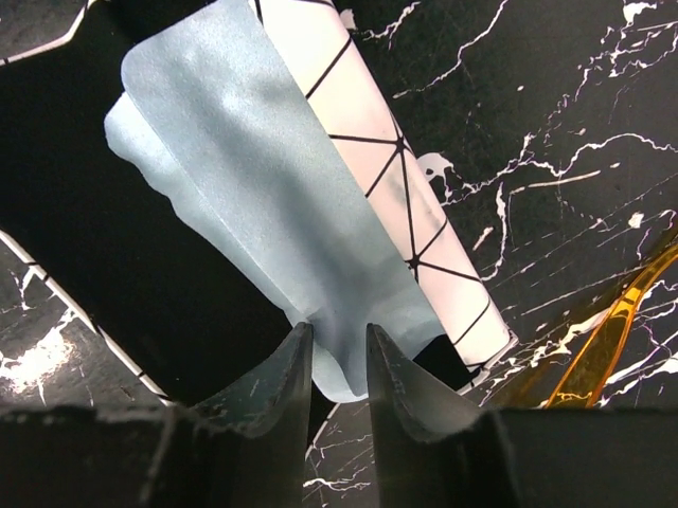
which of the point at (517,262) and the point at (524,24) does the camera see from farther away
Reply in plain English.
The point at (517,262) is more distant.
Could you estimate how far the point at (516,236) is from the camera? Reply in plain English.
Close to 6.4 inches.
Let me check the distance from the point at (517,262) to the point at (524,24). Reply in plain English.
Roughly 3.4 inches in a straight line.
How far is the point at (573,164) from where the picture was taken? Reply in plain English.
About 6.1 inches.
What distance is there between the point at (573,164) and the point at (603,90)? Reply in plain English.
Close to 1.1 inches.
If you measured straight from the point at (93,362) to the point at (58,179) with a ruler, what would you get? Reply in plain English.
Roughly 2.9 inches.
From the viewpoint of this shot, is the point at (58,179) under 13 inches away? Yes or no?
yes
